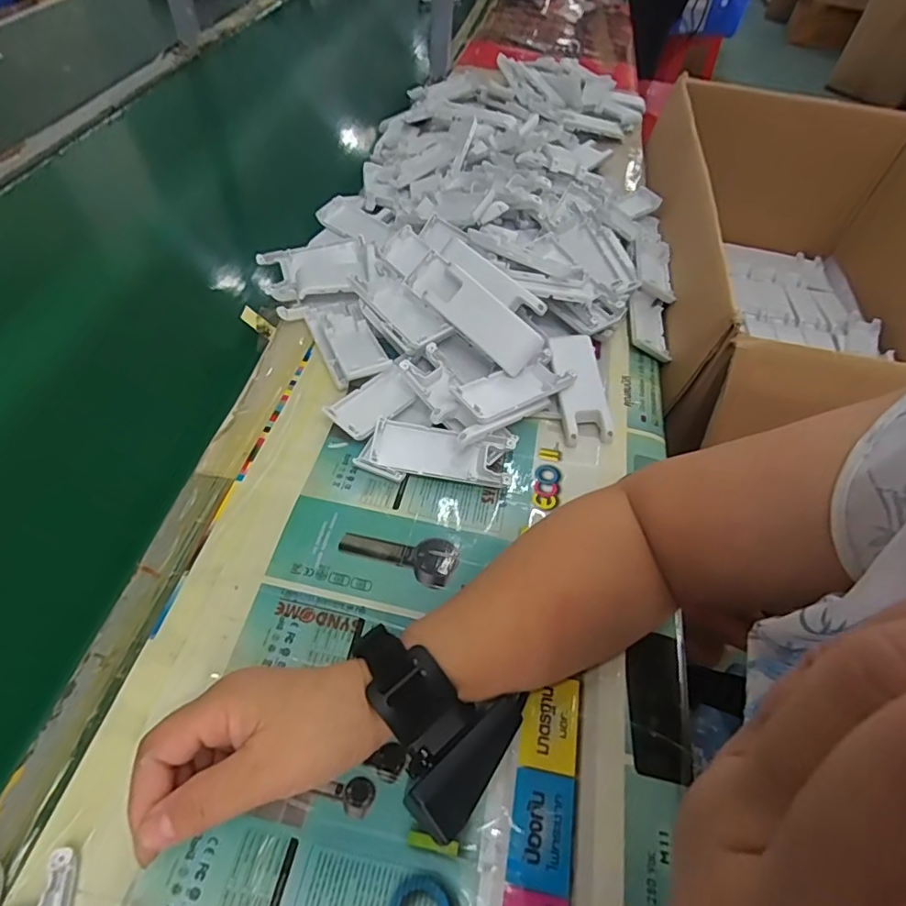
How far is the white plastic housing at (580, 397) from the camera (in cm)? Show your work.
Endpoints: (581, 335), (603, 441)
Actual span ≈ 9.0 cm
Span in pixels = sqrt((603 - 581)^2 + (441 - 335)^2) = 108 px
Focal length ≈ 540 px
Distance from the camera = focal length * actual span / span in pixels = 540 * 9.0 / 108 = 45.0 cm
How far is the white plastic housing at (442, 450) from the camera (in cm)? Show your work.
Endpoints: (365, 454), (503, 476)
Actual span ≈ 10.6 cm
Span in pixels = sqrt((503 - 365)^2 + (476 - 454)^2) = 140 px
Distance from the camera = focal length * actual span / span in pixels = 540 * 10.6 / 140 = 40.9 cm
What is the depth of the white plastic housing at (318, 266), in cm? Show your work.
Endpoints: (263, 287), (366, 268)
Actual span ≈ 10.1 cm
Span in pixels = sqrt((366 - 263)^2 + (287 - 268)^2) = 105 px
Distance from the camera = focal length * actual span / span in pixels = 540 * 10.1 / 105 = 51.9 cm
